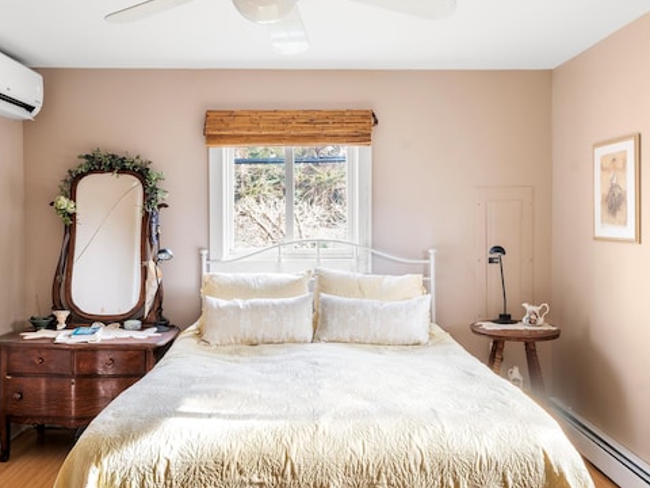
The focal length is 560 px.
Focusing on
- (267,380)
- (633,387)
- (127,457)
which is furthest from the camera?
(633,387)

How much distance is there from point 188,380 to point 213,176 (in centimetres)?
174

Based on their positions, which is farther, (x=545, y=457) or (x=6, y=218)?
(x=6, y=218)

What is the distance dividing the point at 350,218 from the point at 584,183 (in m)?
1.52

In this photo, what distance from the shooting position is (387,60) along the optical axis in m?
3.63

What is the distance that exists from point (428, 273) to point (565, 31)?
5.57 feet

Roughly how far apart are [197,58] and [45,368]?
6.95 ft

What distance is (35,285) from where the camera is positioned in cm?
375

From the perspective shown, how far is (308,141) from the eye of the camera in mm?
3788

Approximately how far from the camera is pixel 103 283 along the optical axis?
144 inches

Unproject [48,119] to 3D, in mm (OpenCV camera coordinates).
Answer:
(-1901, -850, 3739)

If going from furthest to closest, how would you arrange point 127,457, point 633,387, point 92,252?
point 92,252 → point 633,387 → point 127,457

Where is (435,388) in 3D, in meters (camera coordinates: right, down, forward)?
(0.46, 0.61, 2.36)

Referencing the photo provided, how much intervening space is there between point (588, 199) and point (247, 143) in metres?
2.22

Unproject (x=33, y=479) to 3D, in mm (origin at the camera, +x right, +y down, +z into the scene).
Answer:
(-1628, 1310, 3044)

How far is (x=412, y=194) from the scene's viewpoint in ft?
12.8

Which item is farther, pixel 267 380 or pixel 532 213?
pixel 532 213

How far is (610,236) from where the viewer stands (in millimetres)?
3258

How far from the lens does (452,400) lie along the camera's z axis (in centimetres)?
220

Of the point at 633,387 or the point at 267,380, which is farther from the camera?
the point at 633,387

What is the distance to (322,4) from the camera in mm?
2713

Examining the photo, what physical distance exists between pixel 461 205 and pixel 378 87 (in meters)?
1.00

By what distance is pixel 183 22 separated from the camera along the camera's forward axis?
115 inches
